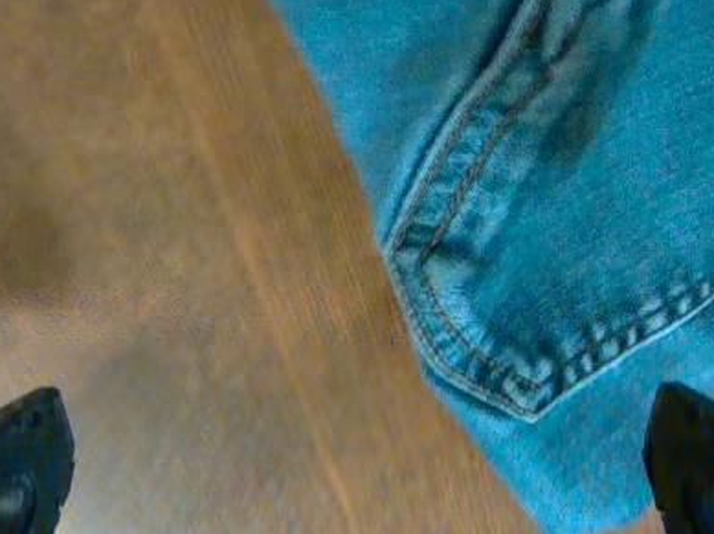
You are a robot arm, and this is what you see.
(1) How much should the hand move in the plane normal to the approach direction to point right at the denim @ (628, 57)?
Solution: 5.9 centimeters right; 4.4 centimeters up
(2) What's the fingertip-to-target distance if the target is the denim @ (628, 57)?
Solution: 9.6 centimeters
